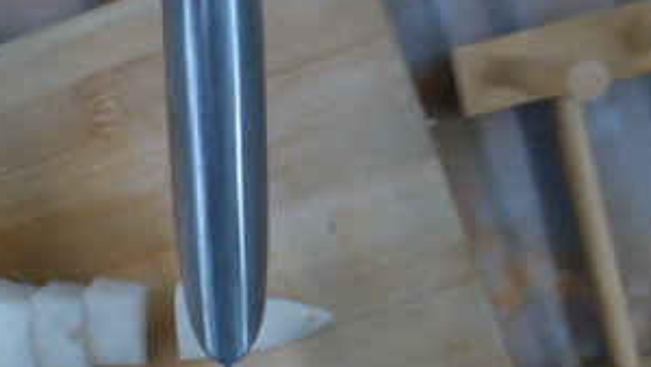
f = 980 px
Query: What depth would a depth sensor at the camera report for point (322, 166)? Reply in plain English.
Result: The camera is 30.8 centimeters from point (322, 166).
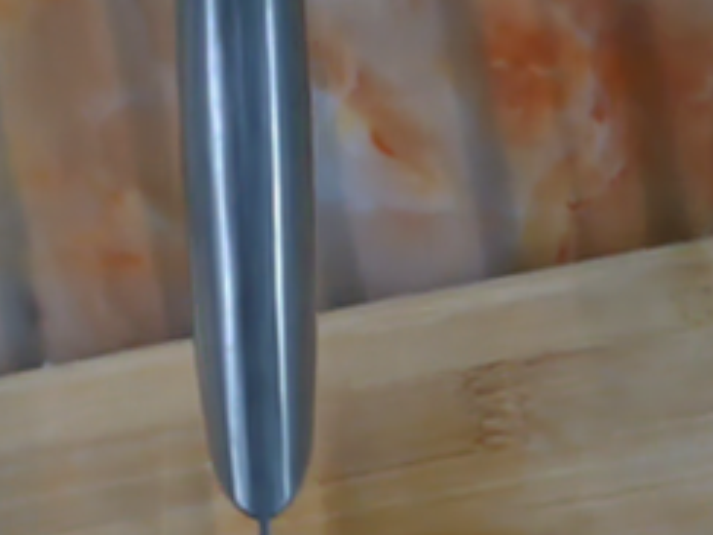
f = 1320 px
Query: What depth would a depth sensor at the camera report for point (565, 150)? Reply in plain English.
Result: The camera is 33.6 centimeters from point (565, 150).
